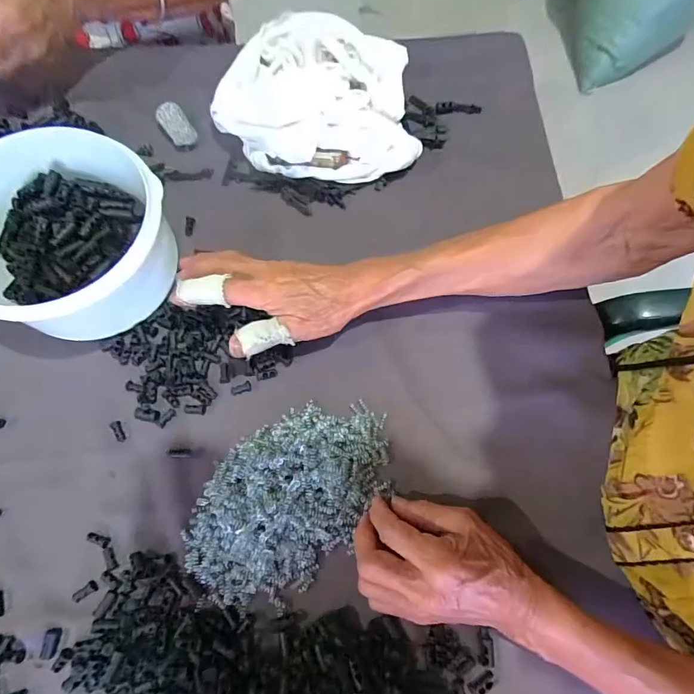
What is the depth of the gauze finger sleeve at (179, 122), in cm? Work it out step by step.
Edge pixels: (162, 103), (192, 148)
Actual size ≈ 5.3 cm
Size in pixels = sqrt((192 - 162)^2 + (148 - 103)^2) = 54 px
Focal length ≈ 410 px
Depth = focal length * actual size / size in pixels = 410 * 5.3 / 54 = 40.2 cm
